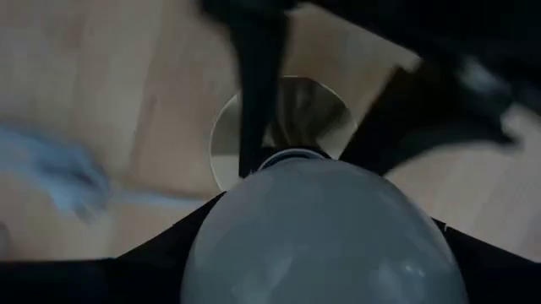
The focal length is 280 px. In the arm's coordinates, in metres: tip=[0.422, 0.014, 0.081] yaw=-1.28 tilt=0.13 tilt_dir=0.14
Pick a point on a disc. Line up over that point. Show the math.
Disc: at (279, 127)
Spot straight below the gripper: (286, 152)
Gap right in the picture ~ -0.005 m
Gap up in the picture ~ 0.018 m
Picture right, in the arm's axes = (cos(yaw), sin(yaw)) = (cos(-1.28), sin(-1.28)) = (0.287, -0.958)
Picture up, in the arm's axes = (-sin(yaw), cos(yaw)) = (0.958, 0.287)
Move = gap right * picture right + gap up * picture up = -0.005 * (0.287, -0.958) + 0.018 * (0.958, 0.287) = (0.016, 0.010) m
Target = tip + move = (0.422, 0.014) + (0.016, 0.010) = (0.438, 0.024) m
Length of the move = sqrt(0.016**2 + 0.010**2) = 0.019 m
Lined up before the move (within 0.02 m)? 0.019 < 0.02, so yes
